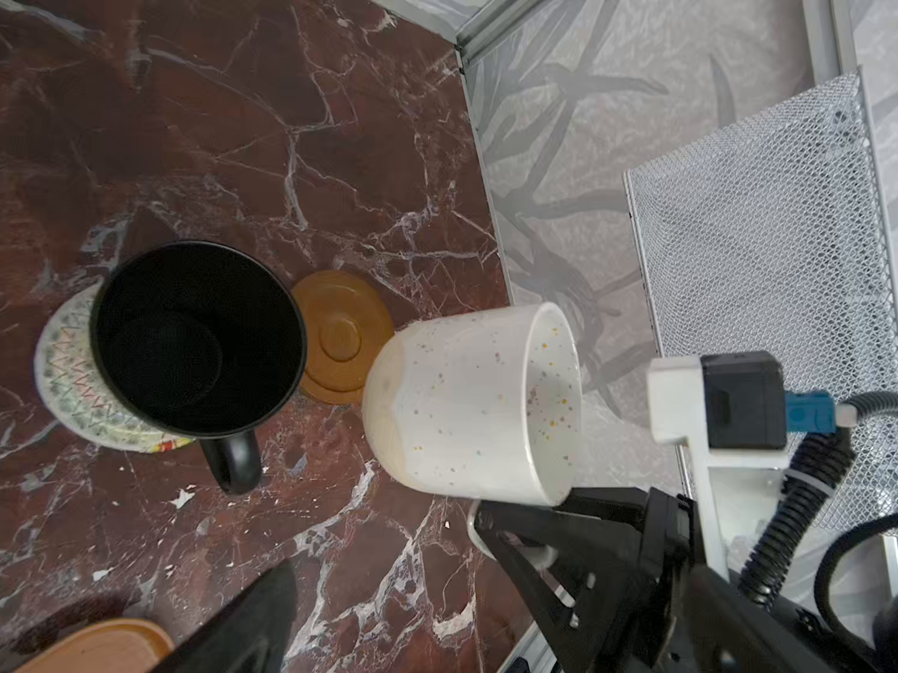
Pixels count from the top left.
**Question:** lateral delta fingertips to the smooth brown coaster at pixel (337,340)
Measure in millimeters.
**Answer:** left: 127mm

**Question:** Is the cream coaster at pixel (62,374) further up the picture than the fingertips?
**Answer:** yes

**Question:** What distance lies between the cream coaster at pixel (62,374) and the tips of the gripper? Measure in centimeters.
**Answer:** 27.4cm

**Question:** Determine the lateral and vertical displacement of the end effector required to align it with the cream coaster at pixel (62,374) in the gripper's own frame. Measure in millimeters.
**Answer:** left: 235mm, down: 21mm

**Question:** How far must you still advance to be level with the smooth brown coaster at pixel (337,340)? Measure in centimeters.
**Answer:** 26.2cm

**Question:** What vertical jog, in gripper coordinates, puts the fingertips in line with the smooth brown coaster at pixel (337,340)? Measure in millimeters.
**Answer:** down: 56mm

